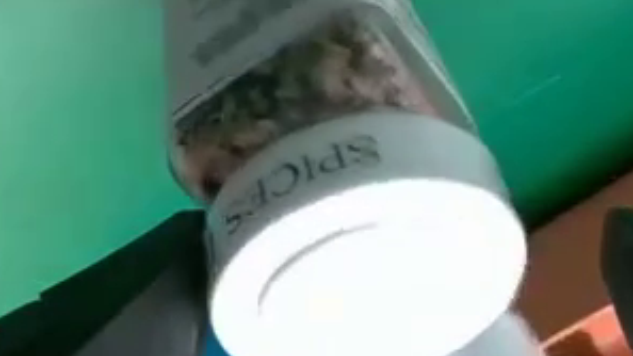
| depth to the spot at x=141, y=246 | 93 millimeters |
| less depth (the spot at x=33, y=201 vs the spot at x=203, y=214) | The spot at x=203, y=214 |
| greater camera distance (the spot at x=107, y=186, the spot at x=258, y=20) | The spot at x=107, y=186 |
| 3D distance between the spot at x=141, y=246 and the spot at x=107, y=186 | 141 millimeters |
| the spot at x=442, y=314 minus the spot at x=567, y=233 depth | -152 millimeters |
